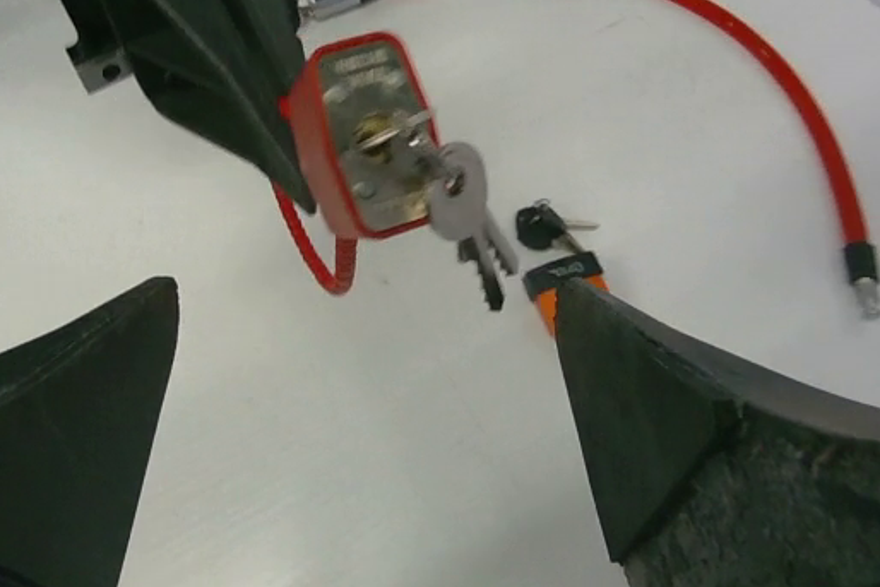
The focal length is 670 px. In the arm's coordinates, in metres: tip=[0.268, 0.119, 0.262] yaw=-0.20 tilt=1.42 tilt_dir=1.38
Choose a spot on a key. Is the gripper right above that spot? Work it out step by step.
Key: pixel (459, 214)
Going straight down, the gripper lands at: (365, 296)
Offset right in the picture ≈ 0.017 m
Offset up in the picture ≈ -0.005 m, ignoring height (the point only appears above the landing spot because of the viewpoint)
Picture right, in the arm's axes = (cos(yaw), sin(yaw)) = (cos(-0.20), sin(-0.20)) = (0.980, -0.199)
Picture up, in the arm's axes = (-sin(yaw), cos(yaw)) = (0.199, 0.980)
Move = offset right × picture right + offset up × picture up = 0.017 × (0.980, -0.199) + (-0.005) × (0.199, 0.980) = (0.016, -0.008) m
Target = tip + move = (0.268, 0.119) + (0.016, -0.008) = (0.284, 0.111) m
Length of the move = √(0.016² + (-0.008)²) = 0.018 m
Lined up (within 0.02 m)? 0.018 < 0.02, so yes
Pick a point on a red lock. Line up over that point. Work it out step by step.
Red lock: pixel (356, 86)
Going straight down, the gripper lands at: (365, 296)
Offset right in the picture ≈ 0.001 m
Offset up in the picture ≈ 0.014 m
Picture right, in the arm's axes = (cos(yaw), sin(yaw)) = (cos(-0.20), sin(-0.20)) = (0.980, -0.199)
Picture up, in the arm's axes = (-sin(yaw), cos(yaw)) = (0.199, 0.980)
Move = offset right × picture right + offset up × picture up = 0.001 × (0.980, -0.199) + 0.014 × (0.199, 0.980) = (0.004, 0.014) m
Target = tip + move = (0.268, 0.119) + (0.004, 0.014) = (0.272, 0.133) m
Length of the move = √(0.004² + 0.014²) = 0.015 m
Lined up already (within 0.02 m)? 0.015 < 0.02, so yes
